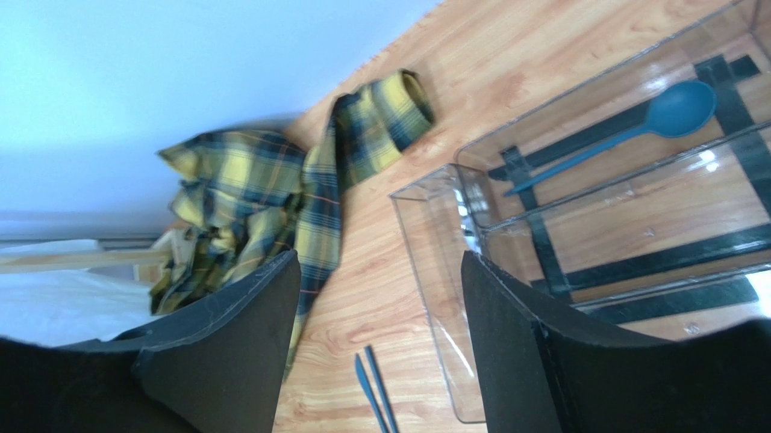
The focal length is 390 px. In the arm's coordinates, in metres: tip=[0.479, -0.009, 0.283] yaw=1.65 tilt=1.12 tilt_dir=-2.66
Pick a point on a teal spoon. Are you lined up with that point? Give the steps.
Teal spoon: pixel (674, 110)
Where the gripper would land, going straight down: (566, 254)
Error right in the picture ≈ 0.087 m
Error up in the picture ≈ 0.109 m
Picture right, in the arm's axes = (cos(yaw), sin(yaw)) = (cos(1.65), sin(1.65)) = (-0.079, 0.997)
Picture up, in the arm's axes = (-sin(yaw), cos(yaw)) = (-0.997, -0.079)
Move = error right × picture right + error up × picture up = 0.087 × (-0.079, 0.997) + 0.109 × (-0.997, -0.079) = (-0.116, 0.078) m
Target = tip + move = (0.479, -0.009) + (-0.116, 0.078) = (0.363, 0.069) m
Length of the move = √((-0.116)² + 0.078²) = 0.140 m
Lined up (within 0.02 m)? 0.140 ≥ 0.02, so no
